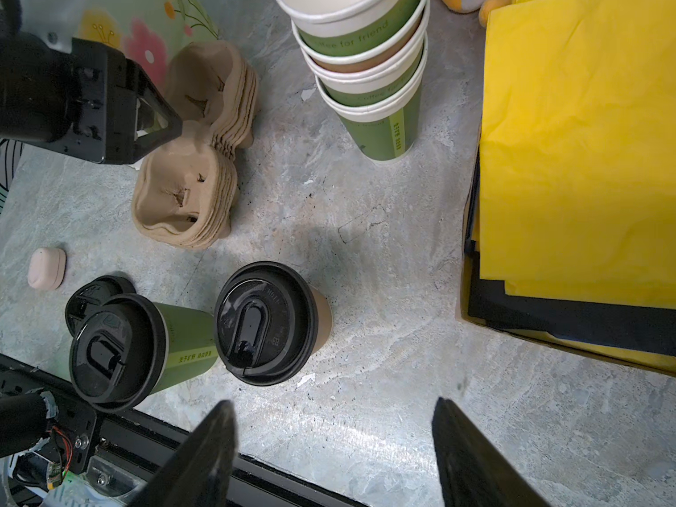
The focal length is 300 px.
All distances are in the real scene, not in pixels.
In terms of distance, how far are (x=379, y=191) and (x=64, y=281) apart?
476 millimetres

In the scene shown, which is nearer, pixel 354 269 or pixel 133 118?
pixel 133 118

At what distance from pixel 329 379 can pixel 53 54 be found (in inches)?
12.17

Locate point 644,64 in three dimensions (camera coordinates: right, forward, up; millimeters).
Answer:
(217, 212, 126)

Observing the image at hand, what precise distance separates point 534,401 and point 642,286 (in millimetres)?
114

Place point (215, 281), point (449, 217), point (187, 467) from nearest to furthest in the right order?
1. point (187, 467)
2. point (449, 217)
3. point (215, 281)

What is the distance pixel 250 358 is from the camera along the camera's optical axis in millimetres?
219

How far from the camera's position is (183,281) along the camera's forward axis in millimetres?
379

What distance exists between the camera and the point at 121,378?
0.228 metres

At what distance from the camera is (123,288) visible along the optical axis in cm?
38.7

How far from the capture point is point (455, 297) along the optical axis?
28.6 centimetres

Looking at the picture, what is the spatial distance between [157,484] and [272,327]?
0.157 m

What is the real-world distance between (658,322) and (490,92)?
7.88 inches

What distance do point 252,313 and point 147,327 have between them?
97mm

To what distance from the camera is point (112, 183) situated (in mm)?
448

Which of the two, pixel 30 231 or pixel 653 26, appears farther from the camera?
pixel 30 231

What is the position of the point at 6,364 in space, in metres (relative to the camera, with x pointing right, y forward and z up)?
(-0.494, 0.445, -0.155)

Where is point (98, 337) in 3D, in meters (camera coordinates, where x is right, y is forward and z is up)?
(-0.197, 0.246, -0.065)

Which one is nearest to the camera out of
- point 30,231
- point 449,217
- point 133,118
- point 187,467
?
point 187,467

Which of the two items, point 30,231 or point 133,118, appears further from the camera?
point 30,231

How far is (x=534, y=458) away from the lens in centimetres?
24.8

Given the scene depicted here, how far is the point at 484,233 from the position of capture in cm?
24.6

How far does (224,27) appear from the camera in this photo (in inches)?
17.33
